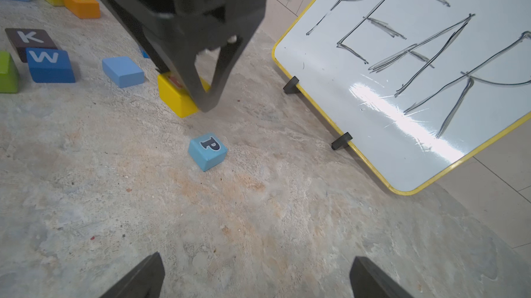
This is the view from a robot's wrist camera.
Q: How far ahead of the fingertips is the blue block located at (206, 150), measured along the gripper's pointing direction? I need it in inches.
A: 4.7
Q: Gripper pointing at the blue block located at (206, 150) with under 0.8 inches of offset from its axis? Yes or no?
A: no
